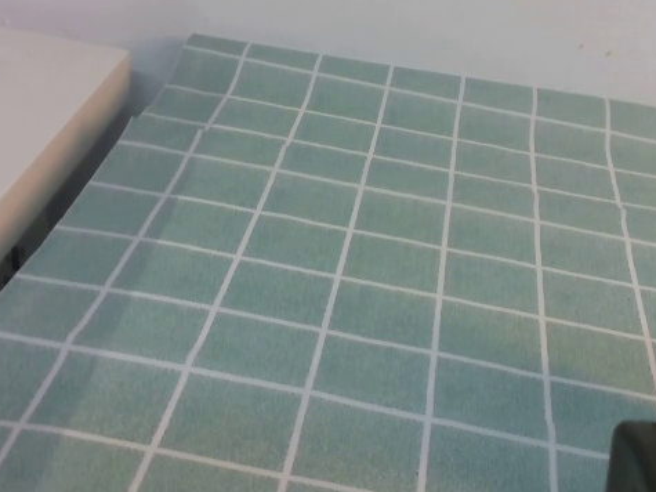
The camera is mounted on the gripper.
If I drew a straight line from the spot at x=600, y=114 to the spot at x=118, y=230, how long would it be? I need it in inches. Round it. approx. 13 inches
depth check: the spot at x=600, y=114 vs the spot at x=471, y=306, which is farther the spot at x=600, y=114
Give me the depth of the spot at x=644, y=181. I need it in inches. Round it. approx. 20 inches
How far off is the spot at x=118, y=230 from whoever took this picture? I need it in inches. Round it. approx. 17 inches
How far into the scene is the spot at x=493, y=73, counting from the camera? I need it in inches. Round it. approx. 22 inches
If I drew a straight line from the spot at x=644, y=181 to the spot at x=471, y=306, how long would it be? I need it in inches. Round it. approx. 7 inches
